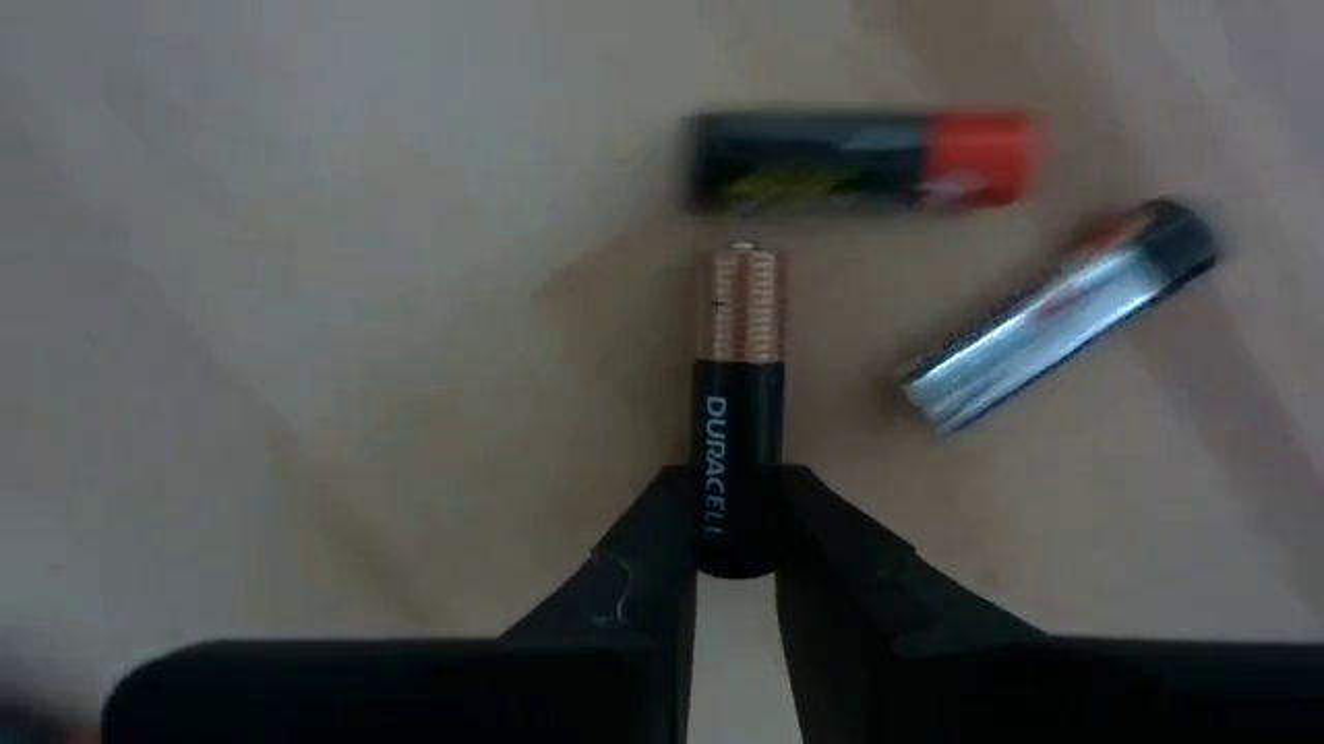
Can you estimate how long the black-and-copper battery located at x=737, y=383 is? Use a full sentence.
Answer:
Along its longest axis, the black-and-copper battery located at x=737, y=383 measures 5 centimetres.
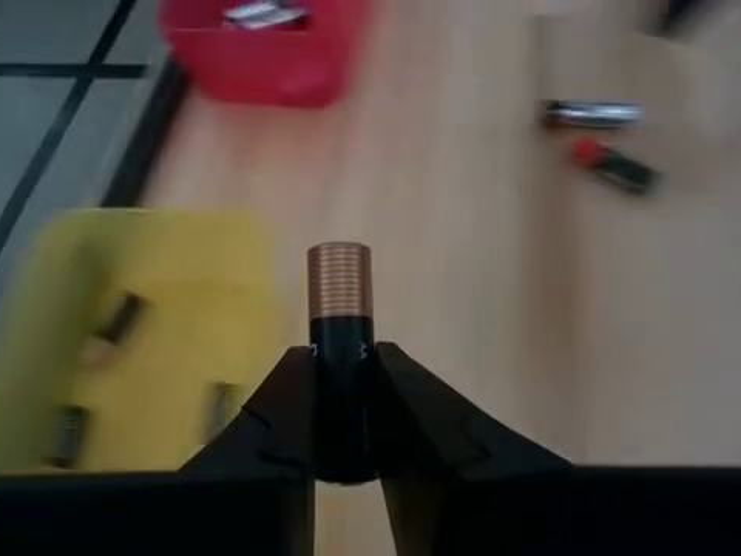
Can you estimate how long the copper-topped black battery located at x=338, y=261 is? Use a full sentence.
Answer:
Along its longest axis, the copper-topped black battery located at x=338, y=261 measures 5 centimetres.
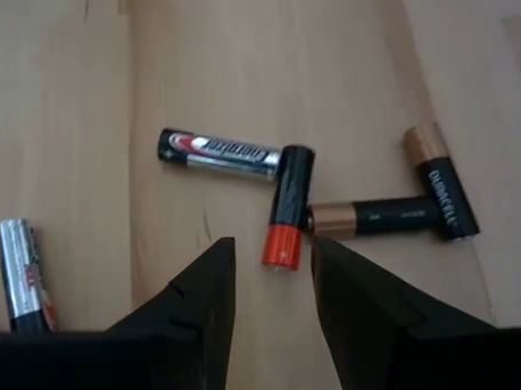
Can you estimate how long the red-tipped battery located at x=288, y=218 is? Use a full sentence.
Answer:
Along its longest axis, the red-tipped battery located at x=288, y=218 measures 5 centimetres.
